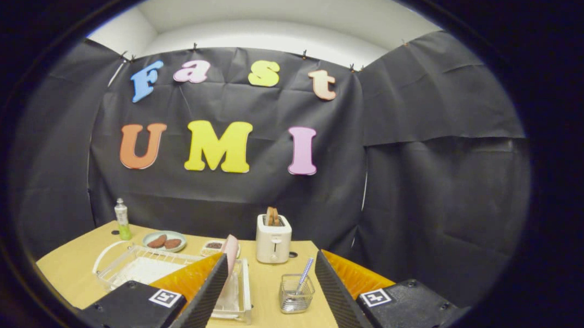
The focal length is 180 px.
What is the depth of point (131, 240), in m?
0.569
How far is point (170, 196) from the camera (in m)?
0.837
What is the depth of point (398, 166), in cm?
73.2
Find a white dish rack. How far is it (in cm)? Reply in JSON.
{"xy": [143, 264], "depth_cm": 41.6}
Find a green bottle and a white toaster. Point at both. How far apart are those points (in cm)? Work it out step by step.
Green bottle: at (124, 210), depth: about 55.3 cm
White toaster: at (274, 235), depth: about 60.1 cm
Offset across the image: about 66.6 cm
Depth offset = 60.1 - 55.3 = 4.8 cm
Distance = sqrt(offset across the image^2 + depth offset^2) = sqrt(66.6^2 + 4.8^2) = 66.8 cm
